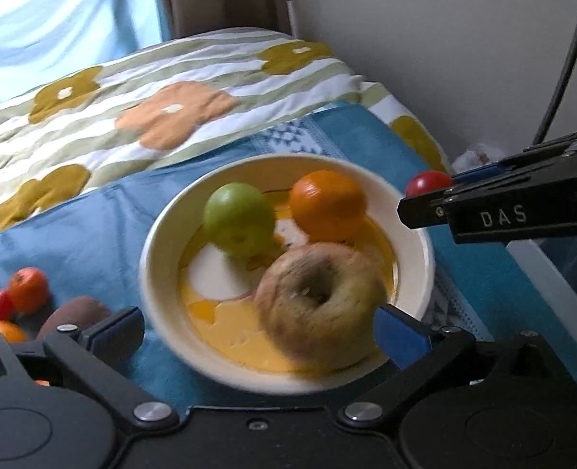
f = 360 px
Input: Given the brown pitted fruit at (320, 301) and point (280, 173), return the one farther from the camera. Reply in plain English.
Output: As for the brown pitted fruit at (320, 301) and point (280, 173), the farther away is point (280, 173).
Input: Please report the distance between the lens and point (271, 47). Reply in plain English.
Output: The distance between the lens and point (271, 47) is 101.5 cm.
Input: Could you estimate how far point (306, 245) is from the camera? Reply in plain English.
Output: The depth of point (306, 245) is 19.7 cm.
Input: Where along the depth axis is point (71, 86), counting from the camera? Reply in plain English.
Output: The estimated depth of point (71, 86) from the camera is 92.5 cm.
